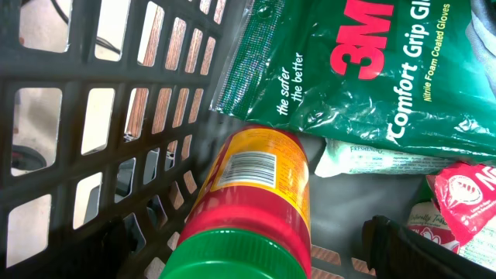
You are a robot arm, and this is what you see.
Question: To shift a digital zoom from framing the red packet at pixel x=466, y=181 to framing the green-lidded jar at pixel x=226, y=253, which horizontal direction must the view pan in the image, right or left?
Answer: left

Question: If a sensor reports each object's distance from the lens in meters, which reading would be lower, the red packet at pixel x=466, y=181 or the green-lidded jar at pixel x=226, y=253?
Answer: the green-lidded jar

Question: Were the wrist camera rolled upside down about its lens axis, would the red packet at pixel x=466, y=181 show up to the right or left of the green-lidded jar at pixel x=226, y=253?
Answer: left

